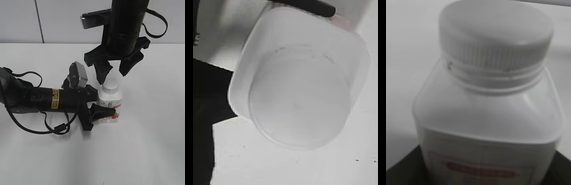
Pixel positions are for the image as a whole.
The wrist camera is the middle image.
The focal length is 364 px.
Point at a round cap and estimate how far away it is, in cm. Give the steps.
Location: (299, 97)
Endpoints: (300, 46), (300, 148)
Size in pixels = 148 - 46 = 102 px
Physical size ≈ 3.9 cm
Distance from the camera = focal length × physical size / size in pixels = 364 × 3.9 / 102 = 13.9 cm
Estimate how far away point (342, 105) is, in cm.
13.6
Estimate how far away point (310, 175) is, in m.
0.29
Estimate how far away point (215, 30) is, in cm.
25.6
